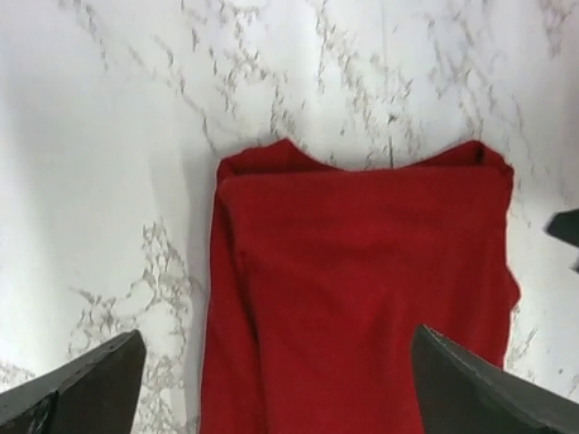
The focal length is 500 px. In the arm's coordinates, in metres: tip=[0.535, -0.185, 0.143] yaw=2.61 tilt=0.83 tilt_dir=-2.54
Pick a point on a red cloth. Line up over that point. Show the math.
Red cloth: at (333, 261)
Spot straight below the gripper: (175, 281)
Offset right in the image ≈ 0.076 m
Offset up in the image ≈ 0.011 m
Image right, in the arm's axes = (cos(yaw), sin(yaw)) = (cos(2.61), sin(2.61)) = (-0.862, 0.507)
Image up, in the arm's axes = (-sin(yaw), cos(yaw)) = (-0.507, -0.862)
Move = offset right × image right + offset up × image up = 0.076 × (-0.862, 0.507) + 0.011 × (-0.507, -0.862) = (-0.071, 0.029) m
New position = tip + move = (0.535, -0.185) + (-0.071, 0.029) = (0.464, -0.156) m
Length of the move = √((-0.071)² + 0.029²) = 0.077 m
Already lined up (within 0.02 m)? 0.077 ≥ 0.02, so no
